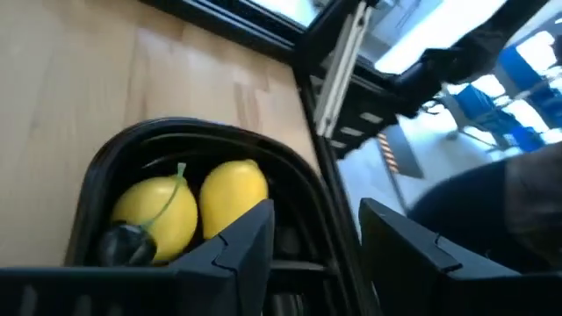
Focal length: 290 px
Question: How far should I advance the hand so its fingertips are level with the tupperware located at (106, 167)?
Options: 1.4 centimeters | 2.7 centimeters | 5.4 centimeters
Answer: 2.7 centimeters

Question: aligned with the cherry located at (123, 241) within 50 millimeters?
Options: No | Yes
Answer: No

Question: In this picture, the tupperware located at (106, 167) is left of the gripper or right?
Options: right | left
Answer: left

